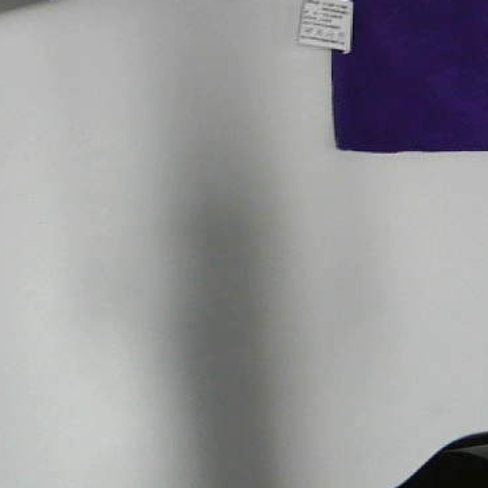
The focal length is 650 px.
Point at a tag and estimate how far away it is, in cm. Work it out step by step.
Position in the image: (328, 21)
Endpoints: (300, 21), (352, 26)
Span in pixels = sqrt((352 - 300)^2 + (26 - 21)^2) = 52 px
True span ≈ 2.8 cm
Depth = focal length * true span / span in pixels = 650 * 2.8 / 52 = 35.0 cm
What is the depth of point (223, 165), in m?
0.351
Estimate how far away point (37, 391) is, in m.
0.335
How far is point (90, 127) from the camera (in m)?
0.343
